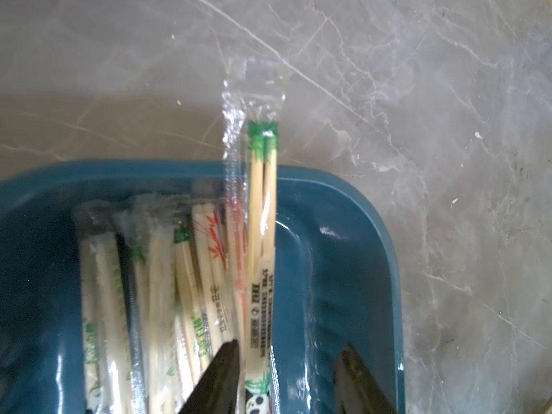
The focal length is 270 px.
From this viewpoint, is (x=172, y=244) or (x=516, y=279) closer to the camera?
(x=172, y=244)

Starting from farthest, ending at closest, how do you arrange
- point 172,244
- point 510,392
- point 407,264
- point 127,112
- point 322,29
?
1. point 510,392
2. point 407,264
3. point 322,29
4. point 127,112
5. point 172,244

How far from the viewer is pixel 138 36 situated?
144 mm

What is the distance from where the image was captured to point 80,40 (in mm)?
135

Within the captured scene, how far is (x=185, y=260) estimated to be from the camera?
0.406ft

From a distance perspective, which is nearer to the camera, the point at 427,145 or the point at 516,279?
the point at 427,145

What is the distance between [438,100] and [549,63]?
192 millimetres

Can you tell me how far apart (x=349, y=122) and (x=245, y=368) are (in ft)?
0.521

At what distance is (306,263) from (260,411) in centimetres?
7.9

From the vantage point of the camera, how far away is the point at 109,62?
0.455 feet

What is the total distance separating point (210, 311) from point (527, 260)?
12.61 inches

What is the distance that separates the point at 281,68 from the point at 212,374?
0.533ft

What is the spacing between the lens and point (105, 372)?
0.387 feet

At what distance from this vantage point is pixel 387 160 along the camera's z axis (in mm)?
203

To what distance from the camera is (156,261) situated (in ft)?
0.380

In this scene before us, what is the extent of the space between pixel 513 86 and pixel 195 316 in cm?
35.2

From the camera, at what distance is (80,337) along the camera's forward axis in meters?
0.124

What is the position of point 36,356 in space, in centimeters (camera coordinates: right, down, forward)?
(-10.2, 6.0, 11.5)

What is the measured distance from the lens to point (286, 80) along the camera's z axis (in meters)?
0.174

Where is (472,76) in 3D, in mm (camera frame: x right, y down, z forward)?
(182, -113, 243)

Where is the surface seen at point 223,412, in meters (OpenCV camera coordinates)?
(-0.015, 0.054, 0.075)

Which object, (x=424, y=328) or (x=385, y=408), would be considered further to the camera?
(x=424, y=328)

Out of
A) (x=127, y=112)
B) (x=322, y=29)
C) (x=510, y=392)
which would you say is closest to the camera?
(x=127, y=112)
